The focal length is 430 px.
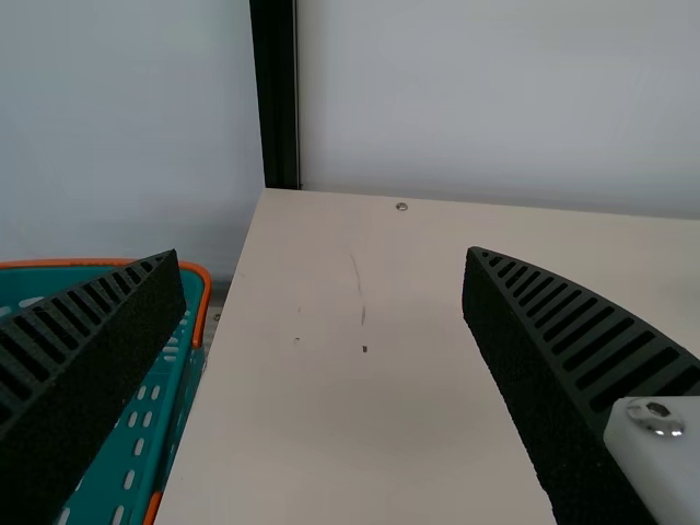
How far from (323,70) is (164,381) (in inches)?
17.55

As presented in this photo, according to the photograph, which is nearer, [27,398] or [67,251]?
[27,398]

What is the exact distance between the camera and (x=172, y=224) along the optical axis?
61.7 cm

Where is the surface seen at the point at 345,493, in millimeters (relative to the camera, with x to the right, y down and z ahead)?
(-3, 159, 282)

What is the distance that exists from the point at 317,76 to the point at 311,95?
0.079ft

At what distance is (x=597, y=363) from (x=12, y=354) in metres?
0.110

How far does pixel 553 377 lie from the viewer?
0.080 meters

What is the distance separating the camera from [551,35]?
439 mm

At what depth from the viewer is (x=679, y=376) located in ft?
0.238

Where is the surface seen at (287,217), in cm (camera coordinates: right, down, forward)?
(-7.1, -4.3, 48.2)

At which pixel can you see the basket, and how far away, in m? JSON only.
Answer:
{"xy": [200, 287], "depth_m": 0.443}

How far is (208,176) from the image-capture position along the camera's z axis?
0.562 meters

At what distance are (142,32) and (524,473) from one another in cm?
53.7

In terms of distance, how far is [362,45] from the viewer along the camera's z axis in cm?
45.2

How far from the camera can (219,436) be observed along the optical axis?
303mm

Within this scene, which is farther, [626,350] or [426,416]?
[426,416]

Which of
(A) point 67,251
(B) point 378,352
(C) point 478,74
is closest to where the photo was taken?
(B) point 378,352

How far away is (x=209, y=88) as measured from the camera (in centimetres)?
48.2
